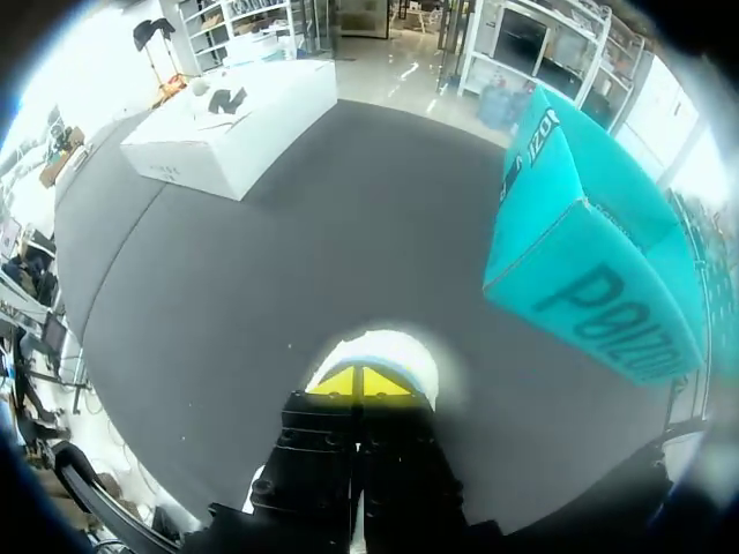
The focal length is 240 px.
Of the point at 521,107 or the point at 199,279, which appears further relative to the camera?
the point at 521,107

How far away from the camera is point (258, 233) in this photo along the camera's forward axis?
0.866 ft

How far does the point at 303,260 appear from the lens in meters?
0.250

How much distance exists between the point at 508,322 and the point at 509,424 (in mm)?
109

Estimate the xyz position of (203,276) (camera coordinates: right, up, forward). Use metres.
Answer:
(-0.186, 0.004, 0.244)

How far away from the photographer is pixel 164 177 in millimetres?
303

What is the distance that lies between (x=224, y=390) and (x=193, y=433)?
0.073 metres

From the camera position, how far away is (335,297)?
234 mm

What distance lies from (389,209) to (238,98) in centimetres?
37.3

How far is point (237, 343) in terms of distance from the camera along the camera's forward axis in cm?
21.6

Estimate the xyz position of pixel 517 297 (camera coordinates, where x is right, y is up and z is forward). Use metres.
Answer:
(0.149, -0.017, 0.200)

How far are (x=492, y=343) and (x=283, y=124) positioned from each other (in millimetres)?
387

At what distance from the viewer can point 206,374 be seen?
0.662 ft

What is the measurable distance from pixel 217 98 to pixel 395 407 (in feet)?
1.803

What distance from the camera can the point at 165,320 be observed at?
0.223 metres

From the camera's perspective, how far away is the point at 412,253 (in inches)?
9.92

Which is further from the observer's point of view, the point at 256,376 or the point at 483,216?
the point at 483,216

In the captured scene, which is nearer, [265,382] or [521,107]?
[265,382]

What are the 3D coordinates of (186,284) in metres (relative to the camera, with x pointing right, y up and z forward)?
(-0.213, -0.006, 0.241)

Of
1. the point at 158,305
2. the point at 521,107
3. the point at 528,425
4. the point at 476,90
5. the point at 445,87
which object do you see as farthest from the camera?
the point at 445,87

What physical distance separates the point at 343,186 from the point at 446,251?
0.147 meters

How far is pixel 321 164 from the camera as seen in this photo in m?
0.307

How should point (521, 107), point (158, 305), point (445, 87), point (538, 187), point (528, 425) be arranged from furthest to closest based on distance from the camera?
point (445, 87) > point (521, 107) > point (158, 305) > point (528, 425) > point (538, 187)
